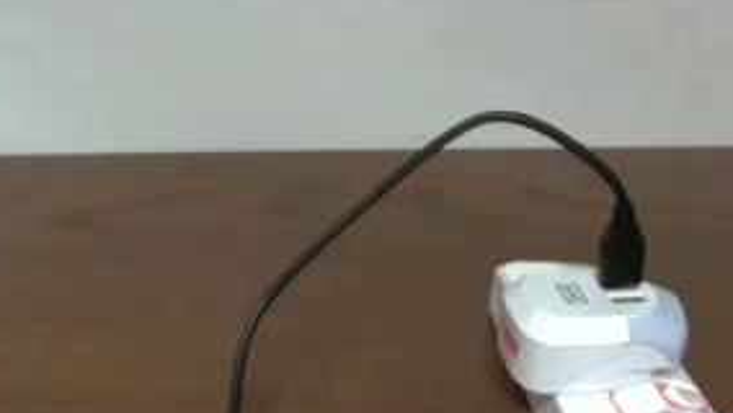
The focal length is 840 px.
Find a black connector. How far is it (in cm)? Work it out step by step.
Location: (623, 251)
Edges: (622, 202), (622, 287)
Size in pixels = 287 - 202 = 85 px
Physical size ~ 3.5 cm
Depth = focal length * physical size / size in pixels = 840 * 3.5 / 85 = 34.6 cm
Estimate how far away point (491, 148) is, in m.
0.610
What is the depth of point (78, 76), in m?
0.588
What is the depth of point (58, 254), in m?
0.494
